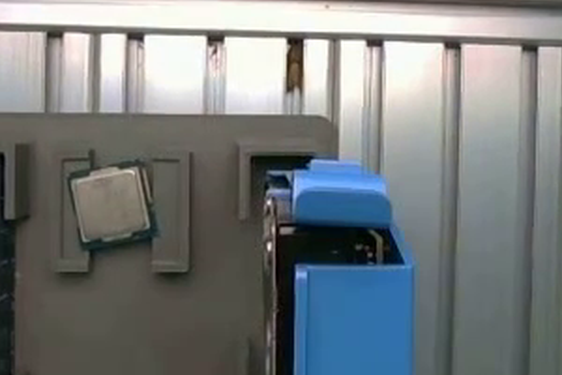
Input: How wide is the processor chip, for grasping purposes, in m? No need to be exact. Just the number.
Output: 0.04
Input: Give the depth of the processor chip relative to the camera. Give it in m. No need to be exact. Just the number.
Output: 0.35
